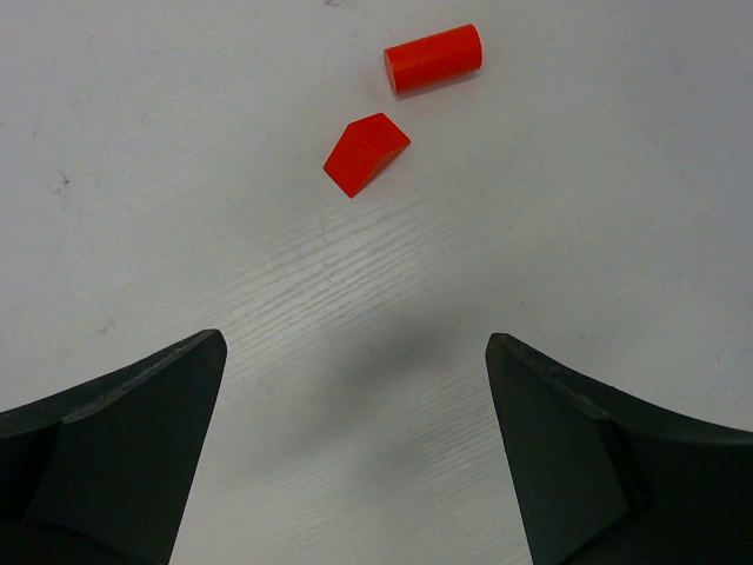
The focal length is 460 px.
Exercise: find the lateral displacement from the fingertips to the small red block near 372,140. Use inches.
0.2 inches to the right, more or less.
Tell me how far the end effector's fingertips are from the red cylinder. Use inches.
About 7.0 inches straight-line.
Quick one: depth of the small red block near 372,140 (inches)?
Its depth is about 9.6 inches.
